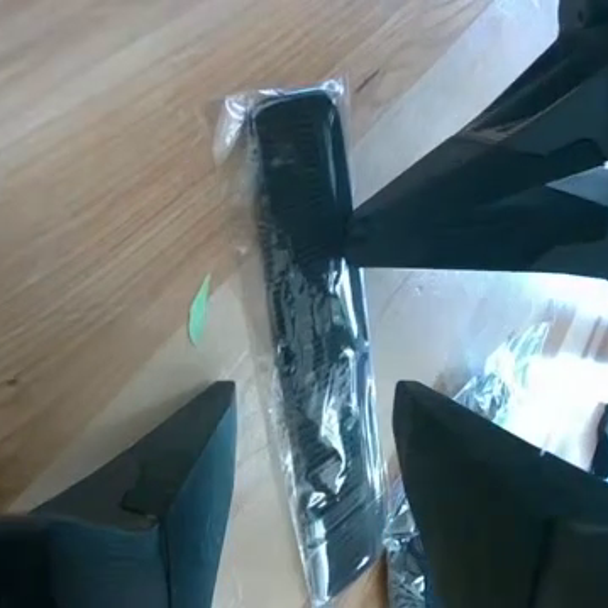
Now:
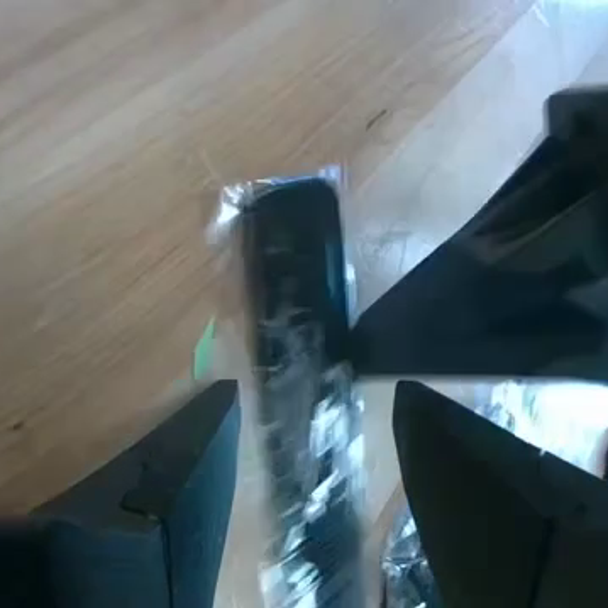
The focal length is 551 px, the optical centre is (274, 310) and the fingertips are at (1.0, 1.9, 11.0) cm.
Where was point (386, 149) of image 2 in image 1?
[381, 111]
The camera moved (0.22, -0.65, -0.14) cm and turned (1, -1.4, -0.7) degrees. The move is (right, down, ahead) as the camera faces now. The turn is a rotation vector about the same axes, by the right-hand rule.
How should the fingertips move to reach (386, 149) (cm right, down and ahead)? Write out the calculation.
In image 1: (381, 111)
Lens distortion: small
Without the rotation = (381, 111) rotated by (-1, 1.4, 0.7) degrees = (397, 122)
Disparity in y = 122 - 149 = -27 px
Pixels from centre = 122 - 310 = -188 px
Depth = (focal length * move down - pixels from centre * move ahead) / disparity = (551 * (-0.65) - (-188) * (-0.14)) / (-27) = (-358.15 - 26.32) / (-27) = -384.47 / (-27) = 14.2 cm
Right of the camera = (x - centre x) * depth / focal length = (386 - 274) * 14.2 / 551 = 2.9 cm
Down from the camera = (y - centre y) * depth / focal length = (149 - 310) * 14.2 / 551 = -4.1 cm
From the fingertips = (right, down, depth) - fingertips = (2.9, -4.1, 14.2) - (1.0, 1.9, 11.0) = (1.9, -6.0, 3.2) cm
Would closing now pinch that exact spot? no
